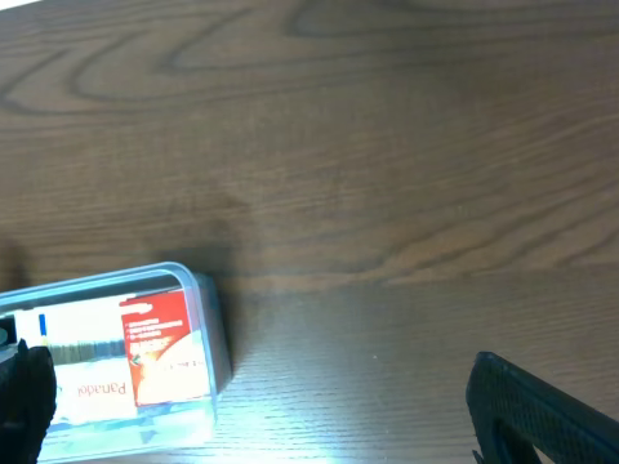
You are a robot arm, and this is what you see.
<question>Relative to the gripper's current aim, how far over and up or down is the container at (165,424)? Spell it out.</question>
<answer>Eighty-one millimetres to the left, two hundred twenty-two millimetres down</answer>
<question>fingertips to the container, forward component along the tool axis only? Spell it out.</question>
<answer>One hundred seventy-seven millimetres</answer>
